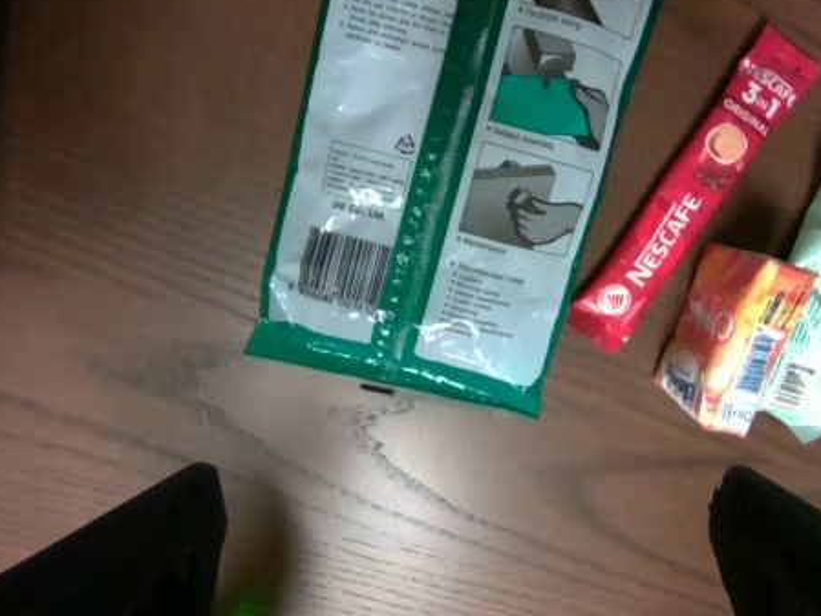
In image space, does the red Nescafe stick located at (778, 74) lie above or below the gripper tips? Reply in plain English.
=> In the 2D image, the red Nescafe stick located at (778, 74) is above the gripper tips.
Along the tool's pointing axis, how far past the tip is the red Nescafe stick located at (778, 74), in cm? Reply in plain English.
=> To be level with the red Nescafe stick located at (778, 74), the gripper must still advance 20.0 centimeters.
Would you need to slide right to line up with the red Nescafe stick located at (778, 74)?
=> Yes.
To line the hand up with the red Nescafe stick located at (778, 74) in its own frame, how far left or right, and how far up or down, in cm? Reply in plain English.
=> In the gripper's frame, pointing the fingers straight at the red Nescafe stick located at (778, 74) calls for a shift of 13.6 centimeters to the right and 4.3 centimeters up.
